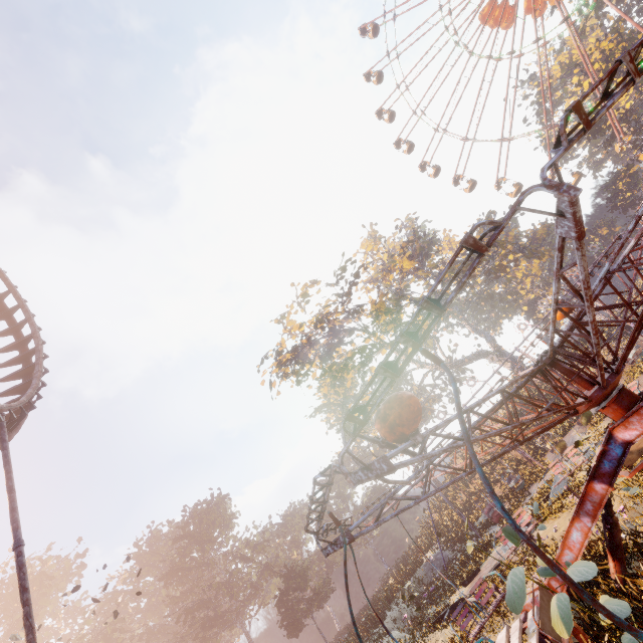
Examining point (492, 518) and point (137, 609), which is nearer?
point (492, 518)

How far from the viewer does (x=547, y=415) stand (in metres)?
4.34

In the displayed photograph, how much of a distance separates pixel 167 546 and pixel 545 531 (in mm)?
73510

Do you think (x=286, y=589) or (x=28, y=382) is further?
(x=286, y=589)

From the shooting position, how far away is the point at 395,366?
8.76ft

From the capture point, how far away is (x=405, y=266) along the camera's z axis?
149ft

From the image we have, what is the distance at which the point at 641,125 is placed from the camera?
3538cm

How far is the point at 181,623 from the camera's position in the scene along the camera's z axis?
56156mm

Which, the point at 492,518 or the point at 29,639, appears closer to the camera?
the point at 29,639

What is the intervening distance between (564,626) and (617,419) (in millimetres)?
3041

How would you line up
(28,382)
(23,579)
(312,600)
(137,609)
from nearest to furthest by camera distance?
1. (23,579)
2. (28,382)
3. (312,600)
4. (137,609)

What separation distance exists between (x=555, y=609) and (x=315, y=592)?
41.9 meters

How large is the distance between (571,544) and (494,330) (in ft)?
227

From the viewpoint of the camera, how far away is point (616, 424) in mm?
5074

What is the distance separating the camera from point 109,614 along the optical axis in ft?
186

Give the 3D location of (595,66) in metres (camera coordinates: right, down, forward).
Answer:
(30.36, -28.25, 35.66)

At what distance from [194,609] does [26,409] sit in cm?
4522

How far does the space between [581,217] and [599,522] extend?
1079 centimetres

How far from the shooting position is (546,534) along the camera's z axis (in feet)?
36.7

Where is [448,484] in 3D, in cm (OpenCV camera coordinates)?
(190, 244, 481)

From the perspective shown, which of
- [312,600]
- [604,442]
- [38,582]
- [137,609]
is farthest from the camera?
[137,609]

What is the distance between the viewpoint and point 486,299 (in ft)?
158

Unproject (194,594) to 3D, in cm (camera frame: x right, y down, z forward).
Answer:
(-1864, 4001, 4716)
